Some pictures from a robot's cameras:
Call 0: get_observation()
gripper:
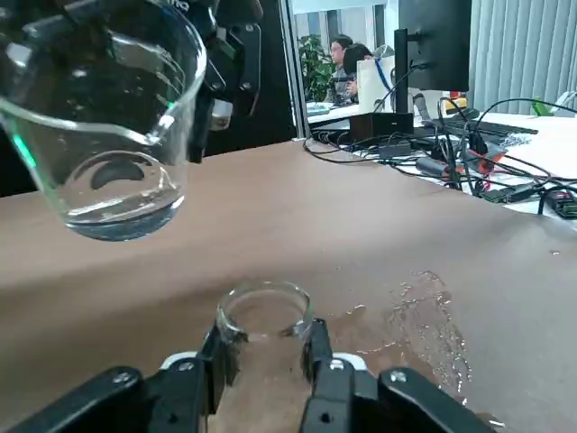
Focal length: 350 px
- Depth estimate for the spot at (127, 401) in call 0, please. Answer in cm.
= 9.9
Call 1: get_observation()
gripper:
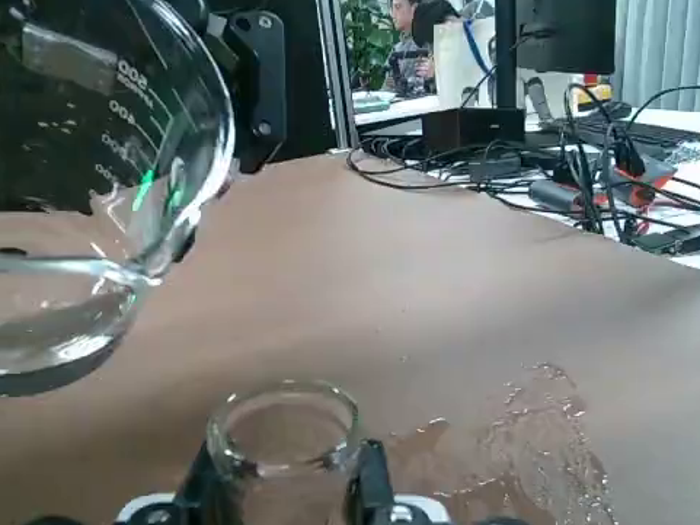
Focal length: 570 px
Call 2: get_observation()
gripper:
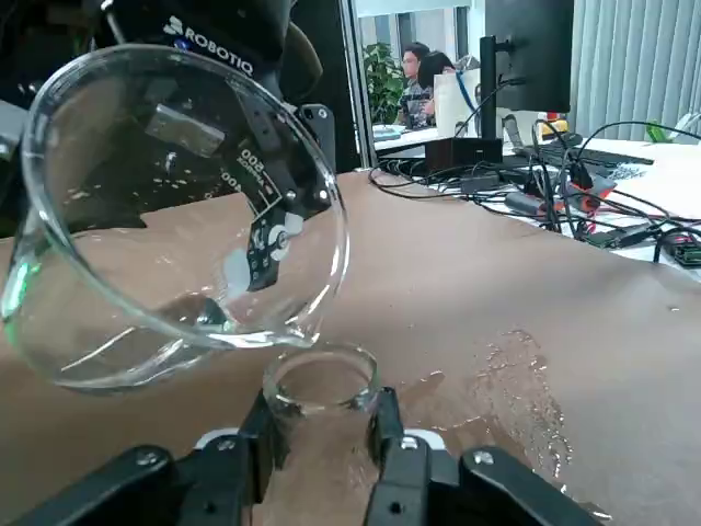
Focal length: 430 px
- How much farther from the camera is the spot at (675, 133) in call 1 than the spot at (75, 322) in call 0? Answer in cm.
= 60.4
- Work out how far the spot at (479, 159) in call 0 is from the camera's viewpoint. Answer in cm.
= 71.5
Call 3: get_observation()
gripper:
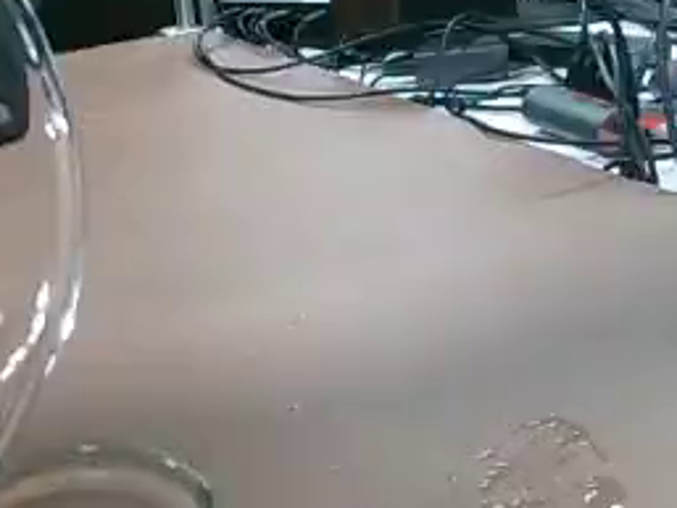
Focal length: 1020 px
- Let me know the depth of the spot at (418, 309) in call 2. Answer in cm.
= 46.3
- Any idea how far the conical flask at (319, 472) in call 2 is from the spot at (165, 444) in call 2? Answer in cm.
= 23.8
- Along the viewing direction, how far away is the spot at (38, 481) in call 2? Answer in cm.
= 30.1
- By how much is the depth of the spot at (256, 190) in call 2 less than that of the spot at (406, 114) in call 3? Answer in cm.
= 63.2
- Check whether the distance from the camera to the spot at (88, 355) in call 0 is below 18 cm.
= No.
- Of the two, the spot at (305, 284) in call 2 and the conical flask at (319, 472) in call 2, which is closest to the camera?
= conical flask at (319, 472) in call 2
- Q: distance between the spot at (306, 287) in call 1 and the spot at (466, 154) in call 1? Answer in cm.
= 54.3
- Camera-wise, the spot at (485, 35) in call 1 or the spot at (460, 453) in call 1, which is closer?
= spot at (460, 453) in call 1
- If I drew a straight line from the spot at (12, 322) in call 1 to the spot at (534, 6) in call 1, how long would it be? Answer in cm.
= 121.5
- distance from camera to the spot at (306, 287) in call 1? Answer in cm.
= 59.0
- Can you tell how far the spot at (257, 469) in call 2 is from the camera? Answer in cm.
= 12.4
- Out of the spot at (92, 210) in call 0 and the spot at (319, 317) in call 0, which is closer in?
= spot at (92, 210) in call 0
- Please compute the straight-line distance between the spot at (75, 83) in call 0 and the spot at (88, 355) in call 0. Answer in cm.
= 26.2
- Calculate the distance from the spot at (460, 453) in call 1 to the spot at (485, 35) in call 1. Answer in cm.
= 137.6
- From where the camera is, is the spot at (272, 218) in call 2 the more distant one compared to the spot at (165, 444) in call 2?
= No.
